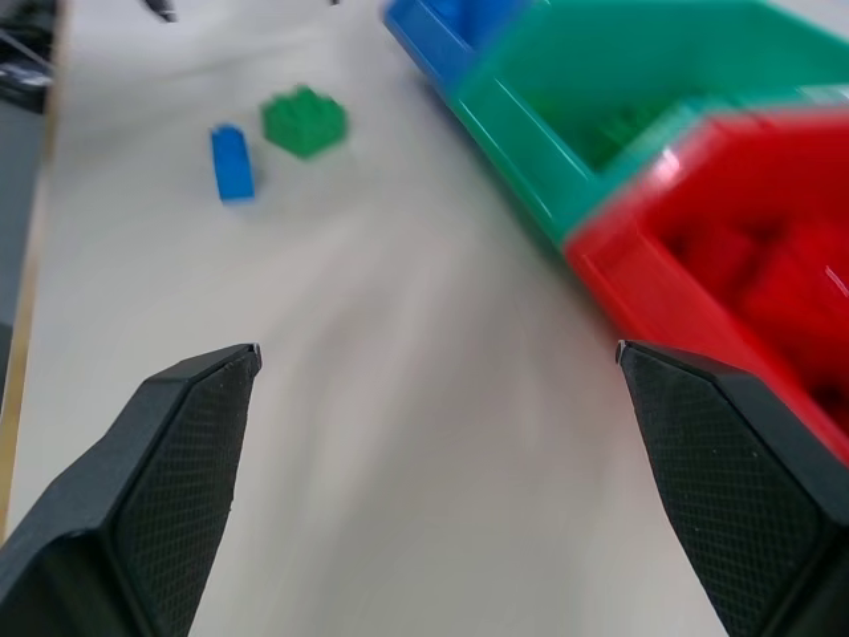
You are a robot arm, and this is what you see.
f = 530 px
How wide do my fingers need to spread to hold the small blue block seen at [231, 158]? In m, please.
0.014 m
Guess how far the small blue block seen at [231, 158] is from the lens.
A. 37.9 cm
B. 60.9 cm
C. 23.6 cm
C
